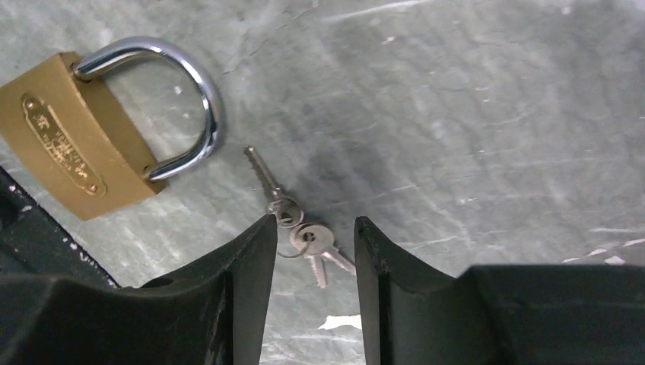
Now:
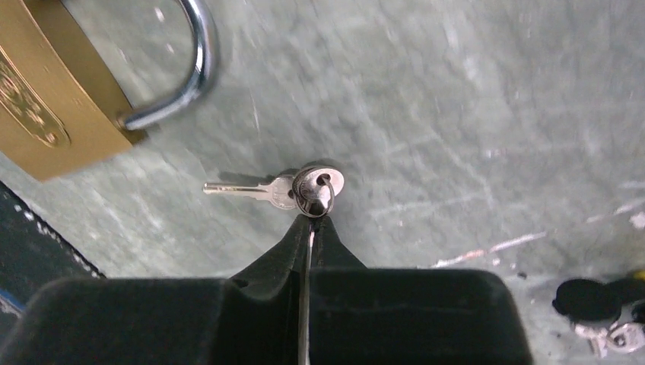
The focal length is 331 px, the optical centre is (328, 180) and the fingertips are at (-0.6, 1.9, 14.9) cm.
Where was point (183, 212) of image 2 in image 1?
[198, 246]
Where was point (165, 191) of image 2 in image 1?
[183, 228]
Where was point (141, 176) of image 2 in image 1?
[164, 216]
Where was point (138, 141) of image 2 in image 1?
[161, 188]
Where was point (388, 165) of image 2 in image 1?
[372, 210]
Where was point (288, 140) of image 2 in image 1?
[285, 188]
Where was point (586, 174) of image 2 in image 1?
[556, 220]
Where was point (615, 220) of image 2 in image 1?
[589, 261]
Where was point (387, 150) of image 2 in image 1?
[371, 197]
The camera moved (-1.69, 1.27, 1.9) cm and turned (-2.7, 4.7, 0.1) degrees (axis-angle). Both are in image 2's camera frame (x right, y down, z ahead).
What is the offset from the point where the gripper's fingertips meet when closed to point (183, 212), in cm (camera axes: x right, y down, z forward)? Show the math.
Match in image 1: (198, 246)
Lens distortion: small
Corrected for the turn = (198, 246) rotated by (2.7, -4.7, -0.1) degrees = (167, 232)
Shift in y = 232 - 212 = 20 px
Pixels from centre = 232 - 180 = 52 px
Depth = (focal length * move down - pixels from centre * move ahead) / shift = (331 * 1.27 - 52 * 1.9) / 20 = (420.37 - 98.8) / 20 = 321.57 / 20 = 16.1 cm
Right of the camera = (x - centre x) * depth / focal length = (183 - 328) * 16.1 / 331 = -7.1 cm
Down from the camera = (y - centre y) * depth / focal length = (212 - 180) * 16.1 / 331 = 1.6 cm
From the fingertips = (right, down, depth) - fingertips = (-7.1, 1.6, 16.1) - (-0.6, 1.9, 14.9) = (-6.5, -0.3, 1.2) cm
Between the fingers? no
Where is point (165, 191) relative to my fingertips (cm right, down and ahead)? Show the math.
Match in image 1: (183, 228)
Lens distortion: small
Corrected for the turn = (183, 228) rotated by (2.7, -4.7, -0.1) degrees = (150, 214)
Shift in y = 214 - 191 = 23 px
Pixels from centre = 214 - 180 = 34 px
Depth = (focal length * move down - pixels from centre * move ahead) / shift = (331 * 1.27 - 34 * 1.9) / 23 = (420.37 - 64.6) / 23 = 355.77 / 23 = 15.5 cm
Right of the camera = (x - centre x) * depth / focal length = (165 - 328) * 15.5 / 331 = -7.6 cm
Down from the camera = (y - centre y) * depth / focal length = (191 - 180) * 15.5 / 331 = 0.5 cm
From the fingertips = (right, down, depth) - fingertips = (-7.6, 0.5, 15.5) - (-0.6, 1.9, 14.9) = (-7.0, -1.4, 0.6) cm
Between the fingers? no
